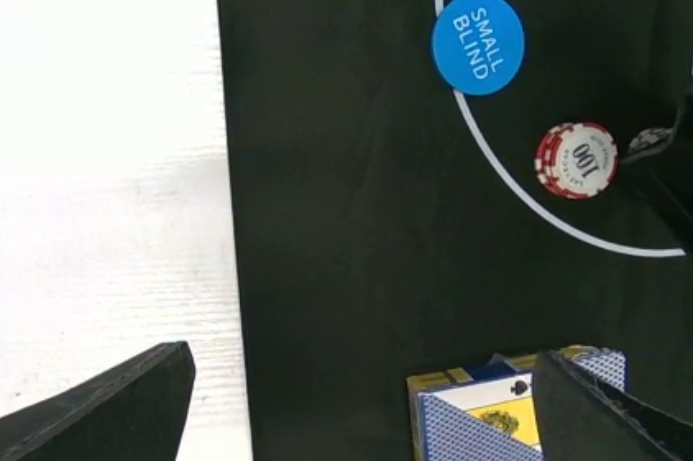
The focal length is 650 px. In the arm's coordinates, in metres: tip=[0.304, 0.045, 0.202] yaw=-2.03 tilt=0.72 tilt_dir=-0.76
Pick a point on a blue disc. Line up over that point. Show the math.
Blue disc: at (477, 36)
Where the gripper would land: (284, 248)
Offset right in the picture ~ 0.099 m
Offset up in the picture ~ 0.106 m
Picture right, in the arm's axes = (cos(yaw), sin(yaw)) = (cos(-2.03), sin(-2.03)) = (-0.443, -0.896)
Picture up, in the arm's axes = (-sin(yaw), cos(yaw)) = (0.896, -0.443)
Move = offset right * picture right + offset up * picture up = 0.099 * (-0.443, -0.896) + 0.106 * (0.896, -0.443) = (0.051, -0.136) m
Target = tip + move = (0.304, 0.045) + (0.051, -0.136) = (0.355, -0.091) m
Length of the move = sqrt(0.051**2 + (-0.136)**2) = 0.145 m
Lined up before the move (within 0.02 m)? 0.145 >= 0.02, so no
